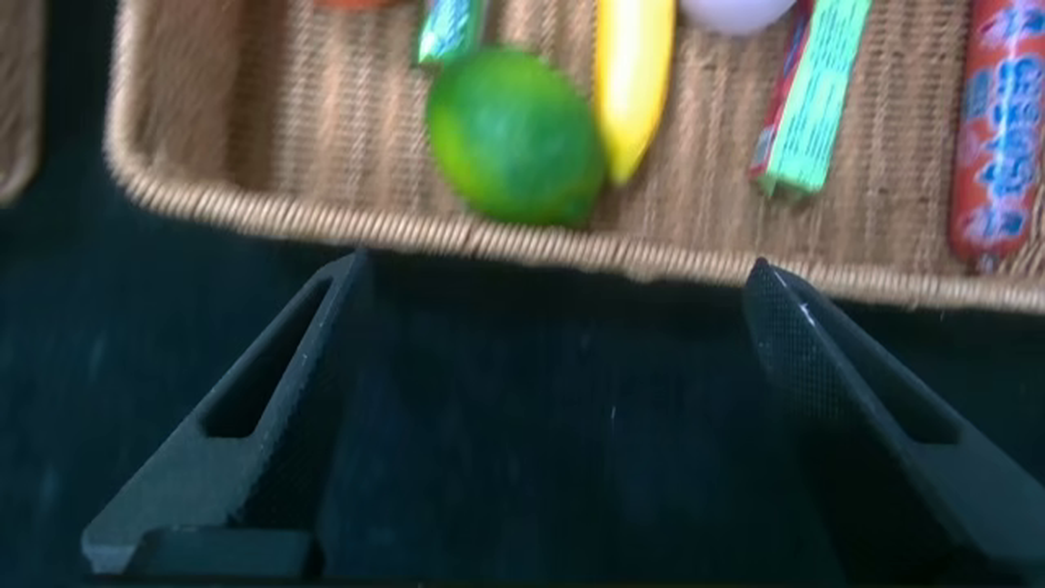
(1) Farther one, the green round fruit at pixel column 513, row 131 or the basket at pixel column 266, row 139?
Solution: basket
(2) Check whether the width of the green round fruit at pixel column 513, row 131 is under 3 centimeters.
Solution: no
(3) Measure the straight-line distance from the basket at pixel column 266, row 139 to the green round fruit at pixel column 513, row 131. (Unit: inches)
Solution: 5.3
